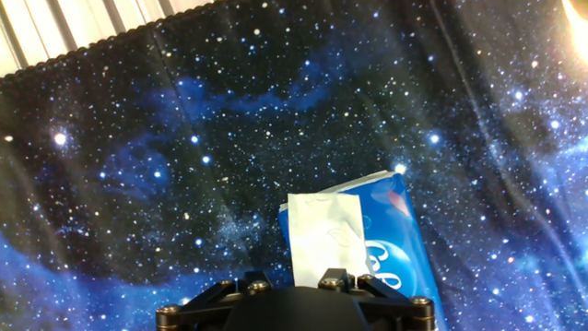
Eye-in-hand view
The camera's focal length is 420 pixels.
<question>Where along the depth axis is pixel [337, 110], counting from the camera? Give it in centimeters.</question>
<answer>33.8 cm</answer>
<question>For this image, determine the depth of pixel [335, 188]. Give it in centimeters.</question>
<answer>32.2 cm</answer>
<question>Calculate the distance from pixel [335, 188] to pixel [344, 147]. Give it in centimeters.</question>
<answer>3.7 cm</answer>
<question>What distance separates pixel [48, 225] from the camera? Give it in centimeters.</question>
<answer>32.5 cm</answer>
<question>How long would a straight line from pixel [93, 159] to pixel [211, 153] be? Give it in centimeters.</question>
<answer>9.0 cm</answer>
